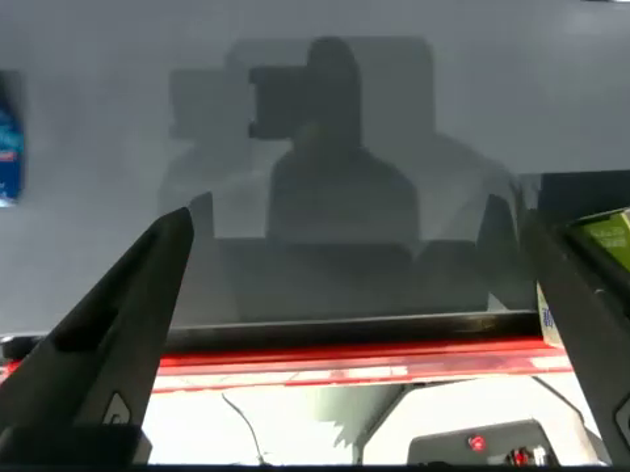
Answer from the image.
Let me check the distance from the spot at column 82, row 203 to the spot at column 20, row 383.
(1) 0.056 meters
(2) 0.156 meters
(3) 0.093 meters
(3)

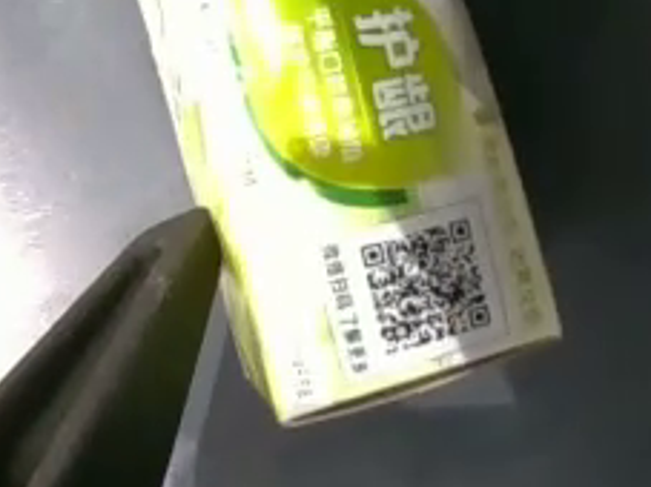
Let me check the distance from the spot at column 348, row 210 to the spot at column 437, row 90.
0.019 meters.

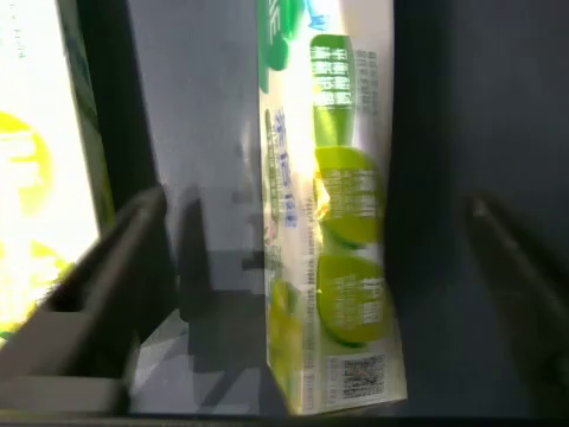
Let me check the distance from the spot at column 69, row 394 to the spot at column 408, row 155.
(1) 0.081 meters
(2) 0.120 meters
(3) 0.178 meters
(3)

